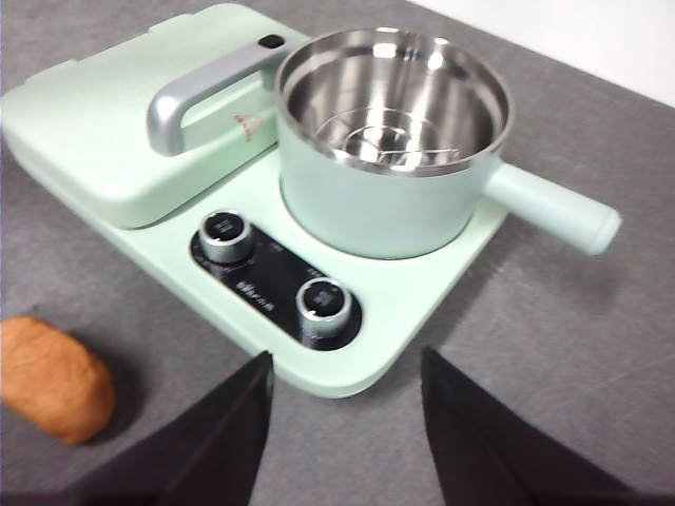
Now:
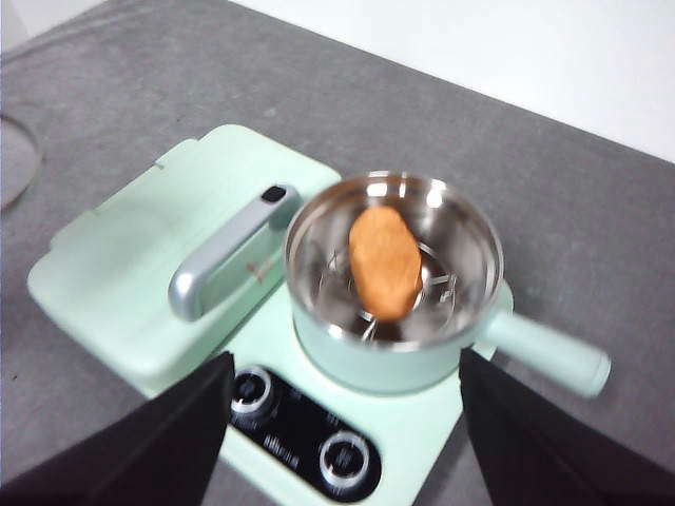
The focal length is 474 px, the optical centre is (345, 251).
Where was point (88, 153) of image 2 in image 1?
[78, 39]
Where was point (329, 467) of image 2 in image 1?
[307, 305]
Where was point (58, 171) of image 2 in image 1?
[45, 52]
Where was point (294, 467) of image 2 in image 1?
[268, 312]
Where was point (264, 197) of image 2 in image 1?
[261, 42]
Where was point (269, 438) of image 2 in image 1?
[243, 284]
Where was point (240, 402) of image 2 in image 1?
[215, 240]
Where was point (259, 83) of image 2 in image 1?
[265, 0]
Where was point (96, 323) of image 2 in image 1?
[64, 149]
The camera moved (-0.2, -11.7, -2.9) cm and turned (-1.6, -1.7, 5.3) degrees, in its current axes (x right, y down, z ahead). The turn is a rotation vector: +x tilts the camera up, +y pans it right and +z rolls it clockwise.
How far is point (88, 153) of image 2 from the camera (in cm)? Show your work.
Same point in image 1: (78, 39)
Lens distortion: small
Without the rotation = (78, 39) rotated by (1.6, 1.7, -5.3) degrees = (74, 52)
Shift in y = 52 - 153 = -101 px
Pixels from centre = 52 - 251 = -199 px
Depth = (focal length * move down - pixels from centre * move ahead) / shift = (474 * (-11.7) - (-199) * (-2.9)) / (-101) = (-5545.8 - 577.1) / (-101) = -6122.9 / (-101) = 60.6 cm
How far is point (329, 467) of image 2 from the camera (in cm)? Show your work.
Same point in image 1: (307, 305)
Lens distortion: small
Without the rotation = (307, 305) rotated by (1.6, 1.7, -5.3) degrees = (326, 294)
Shift in y = 294 - 467 = -173 px
Pixels from centre = 294 - 251 = 43 px
Depth = (focal length * move down - pixels from centre * move ahead) / shift = (474 * (-11.7) - 43 * (-2.9)) / (-173) = (-5545.8 - (-124.7)) / (-173) = -5421.1 / (-173) = 31.3 cm
